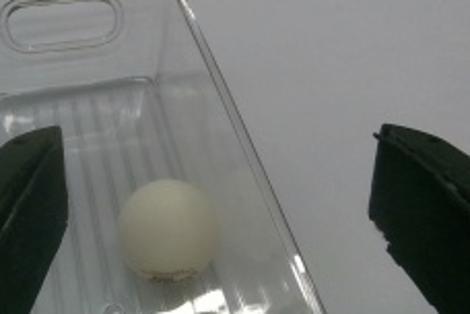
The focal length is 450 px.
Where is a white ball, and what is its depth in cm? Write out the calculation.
Pixel: (168, 220)
Edges: (118, 230), (219, 230)
Apparent span = 219 - 118 = 101 px
True span ≈ 3.8 cm
Depth = focal length * true span / apparent span = 450 * 3.8 / 101 = 16.9 cm
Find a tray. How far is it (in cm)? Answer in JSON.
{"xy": [66, 48], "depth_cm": 23.0}
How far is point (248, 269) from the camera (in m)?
0.197
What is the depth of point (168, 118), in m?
0.242
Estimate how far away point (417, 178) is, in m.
0.081
